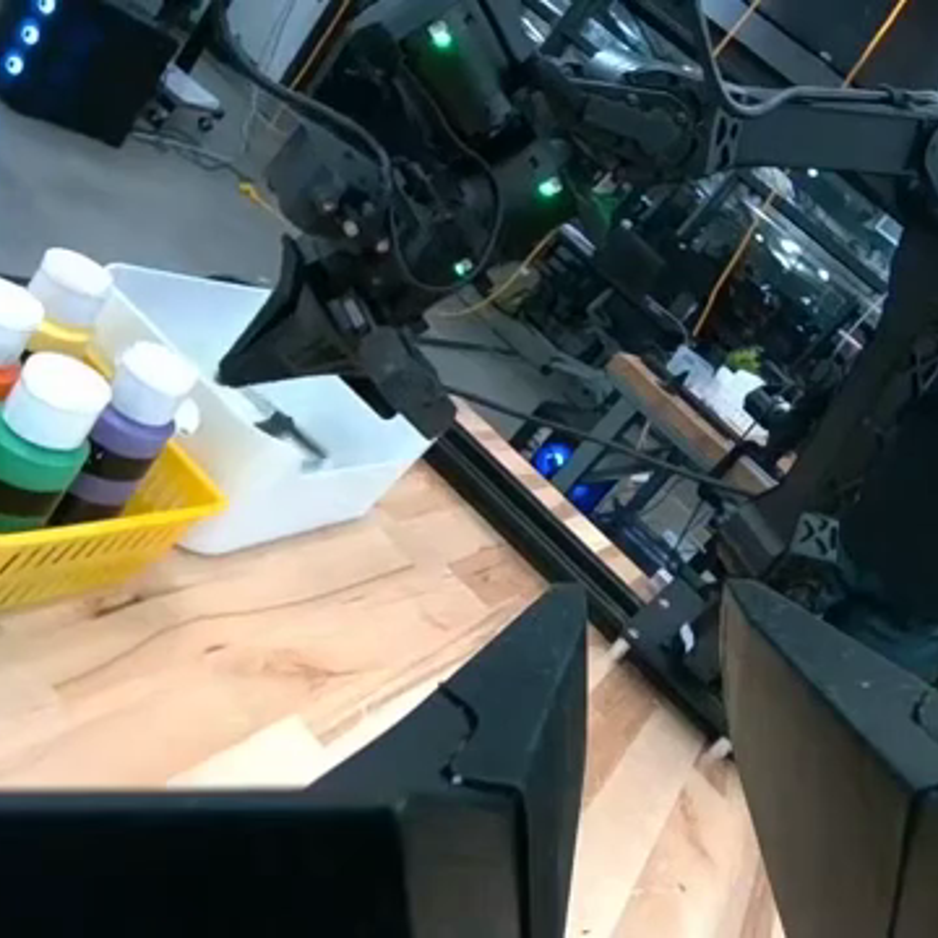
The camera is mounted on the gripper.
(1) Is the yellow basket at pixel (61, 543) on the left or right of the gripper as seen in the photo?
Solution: Left
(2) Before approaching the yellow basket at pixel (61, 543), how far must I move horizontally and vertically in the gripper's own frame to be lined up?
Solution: Left 197 mm, down 68 mm
